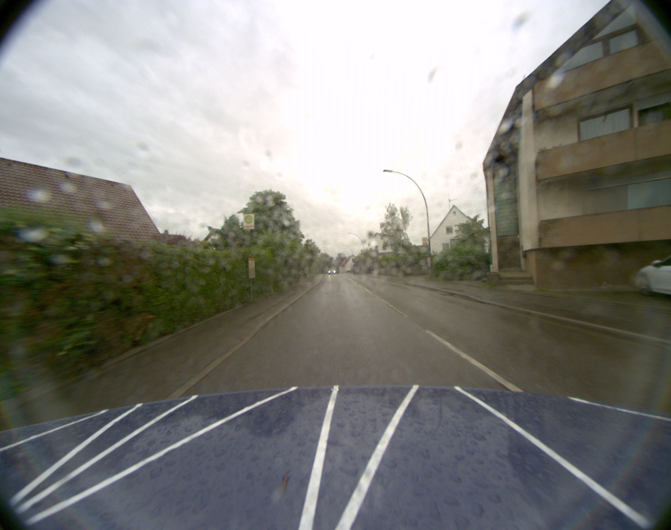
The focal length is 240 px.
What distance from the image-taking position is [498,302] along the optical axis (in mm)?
9250

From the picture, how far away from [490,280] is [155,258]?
13.6 metres

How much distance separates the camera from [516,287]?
11322 millimetres

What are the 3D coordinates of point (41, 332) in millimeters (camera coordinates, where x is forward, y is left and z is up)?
(3042, 3820, -831)

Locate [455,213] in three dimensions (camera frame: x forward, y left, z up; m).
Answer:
(36.48, -18.41, 8.42)

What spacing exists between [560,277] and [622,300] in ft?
7.28

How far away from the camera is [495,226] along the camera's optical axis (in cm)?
1517

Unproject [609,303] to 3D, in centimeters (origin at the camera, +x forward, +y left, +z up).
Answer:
(728, -842, -111)

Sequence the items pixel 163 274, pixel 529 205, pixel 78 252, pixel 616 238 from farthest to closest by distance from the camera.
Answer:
pixel 529 205 > pixel 616 238 > pixel 163 274 > pixel 78 252

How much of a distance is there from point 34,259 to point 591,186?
1525cm

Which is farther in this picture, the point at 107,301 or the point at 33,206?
the point at 33,206

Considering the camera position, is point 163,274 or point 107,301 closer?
point 107,301

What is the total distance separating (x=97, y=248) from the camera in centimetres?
375

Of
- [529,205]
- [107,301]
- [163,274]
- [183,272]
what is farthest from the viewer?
[529,205]

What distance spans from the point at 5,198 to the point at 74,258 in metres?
16.3

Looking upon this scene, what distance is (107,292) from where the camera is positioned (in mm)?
3635

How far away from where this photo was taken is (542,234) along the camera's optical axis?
9.45 m

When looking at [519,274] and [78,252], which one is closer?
[78,252]

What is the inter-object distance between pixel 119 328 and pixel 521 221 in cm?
1860

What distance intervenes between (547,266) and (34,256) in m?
14.5

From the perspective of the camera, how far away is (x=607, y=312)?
6.43m

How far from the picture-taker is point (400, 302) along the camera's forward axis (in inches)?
410

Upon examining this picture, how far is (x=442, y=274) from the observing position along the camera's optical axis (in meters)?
18.9
